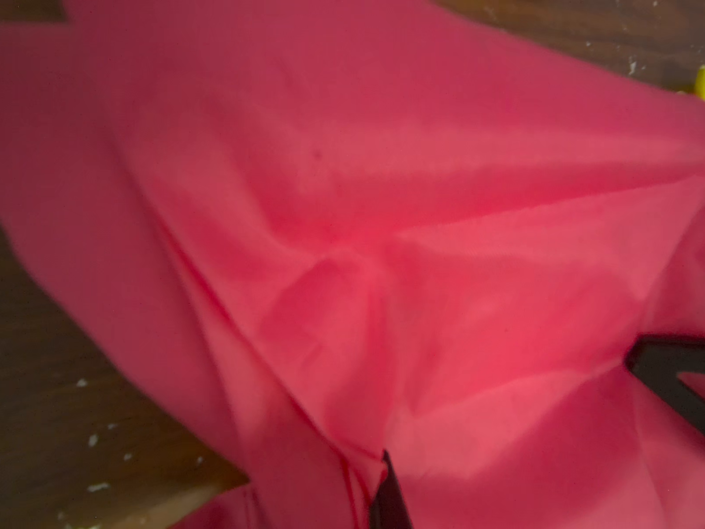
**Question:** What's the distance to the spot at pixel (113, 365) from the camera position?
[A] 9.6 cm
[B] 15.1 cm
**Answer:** A

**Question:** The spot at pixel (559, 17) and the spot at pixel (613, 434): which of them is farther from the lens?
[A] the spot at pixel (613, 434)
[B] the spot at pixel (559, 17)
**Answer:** B

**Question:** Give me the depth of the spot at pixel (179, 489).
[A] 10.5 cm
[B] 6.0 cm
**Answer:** A

